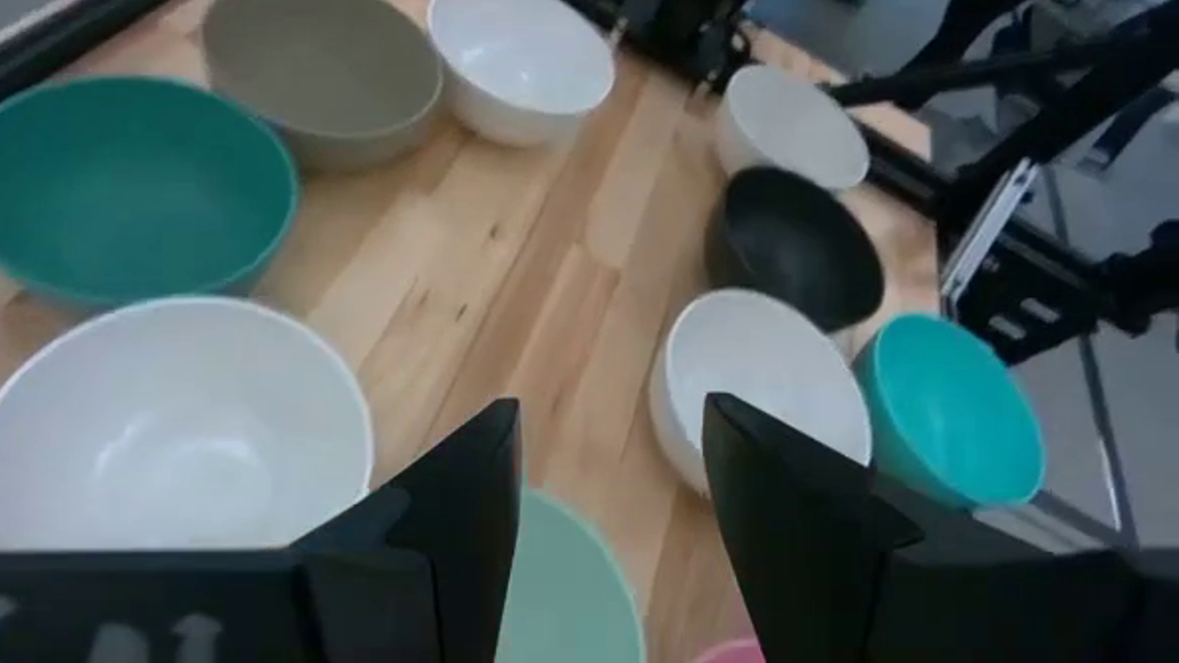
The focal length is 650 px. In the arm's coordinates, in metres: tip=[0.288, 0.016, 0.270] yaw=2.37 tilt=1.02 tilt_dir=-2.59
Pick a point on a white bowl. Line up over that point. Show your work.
White bowl: at (171, 435)
Going straight down, the gripper lands at: (363, 651)
Gap right in the image ≈ -0.113 m
Gap up in the image ≈ 0.089 m
Image right, in the arm's axes = (cos(yaw), sin(yaw)) = (cos(2.37), sin(2.37)) = (-0.717, 0.697)
Image up, in the arm's axes = (-sin(yaw), cos(yaw)) = (-0.697, -0.717)
Move = gap right × image right + gap up × image up = -0.113 × (-0.717, 0.697) + 0.089 × (-0.697, -0.717) = (0.019, -0.143) m
New position = tip + move = (0.288, 0.016) + (0.019, -0.143) = (0.307, -0.127) m
Distance to move = √(0.019² + (-0.143)²) = 0.144 m
Lined up already (within 0.02 m)? 0.144 ≥ 0.02, so no
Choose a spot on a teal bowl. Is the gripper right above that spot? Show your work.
Teal bowl: at (128, 183)
Going straight down, the gripper lands at: (363, 651)
Gap right in the image ≈ -0.181 m
Gap up in the image ≈ 0.233 m
Image right, in the arm's axes = (cos(yaw), sin(yaw)) = (cos(2.37), sin(2.37)) = (-0.717, 0.697)
Image up, in the arm's axes = (-sin(yaw), cos(yaw)) = (-0.697, -0.717)
Move = gap right × image right + gap up × image up = -0.181 × (-0.717, 0.697) + 0.233 × (-0.697, -0.717) = (-0.033, -0.293) m
New position = tip + move = (0.288, 0.016) + (-0.033, -0.293) = (0.255, -0.277) m
Distance to move = √((-0.033)² + (-0.293)²) = 0.295 m
Lined up (within 0.02 m)? 0.295 ≥ 0.02, so no
